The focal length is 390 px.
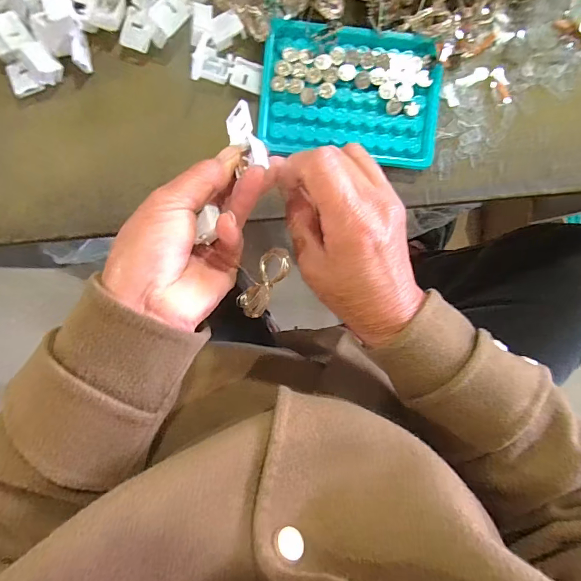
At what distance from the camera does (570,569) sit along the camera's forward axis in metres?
0.205

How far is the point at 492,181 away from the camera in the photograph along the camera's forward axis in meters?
0.304

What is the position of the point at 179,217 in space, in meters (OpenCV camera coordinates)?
(-0.062, -0.041, 0.219)

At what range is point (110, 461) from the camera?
0.221 meters

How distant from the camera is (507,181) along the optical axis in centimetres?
30.4

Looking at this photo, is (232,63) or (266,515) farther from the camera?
(232,63)

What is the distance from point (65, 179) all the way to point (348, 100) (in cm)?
22.0

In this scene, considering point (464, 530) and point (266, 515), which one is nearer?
point (464, 530)

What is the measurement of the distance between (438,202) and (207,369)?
274 millimetres

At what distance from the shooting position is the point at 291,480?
0.203m

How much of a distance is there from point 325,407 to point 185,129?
0.748 ft

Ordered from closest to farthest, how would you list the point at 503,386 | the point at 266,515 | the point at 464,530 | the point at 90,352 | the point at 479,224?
the point at 464,530 < the point at 266,515 < the point at 90,352 < the point at 503,386 < the point at 479,224

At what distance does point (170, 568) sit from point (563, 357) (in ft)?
1.317

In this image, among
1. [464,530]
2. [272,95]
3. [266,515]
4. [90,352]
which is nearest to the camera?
[464,530]

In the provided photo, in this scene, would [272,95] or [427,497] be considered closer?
[427,497]

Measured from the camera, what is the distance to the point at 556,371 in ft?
1.301

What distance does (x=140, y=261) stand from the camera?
210 millimetres

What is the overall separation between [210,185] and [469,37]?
0.747 ft

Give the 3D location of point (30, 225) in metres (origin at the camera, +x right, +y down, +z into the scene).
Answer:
(-0.193, -0.048, 0.291)

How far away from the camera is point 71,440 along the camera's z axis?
20.9 cm

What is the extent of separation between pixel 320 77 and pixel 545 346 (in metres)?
0.345

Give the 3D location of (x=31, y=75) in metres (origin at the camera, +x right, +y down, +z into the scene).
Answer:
(-0.187, -0.155, 0.282)

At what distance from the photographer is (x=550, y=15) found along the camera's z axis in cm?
29.6
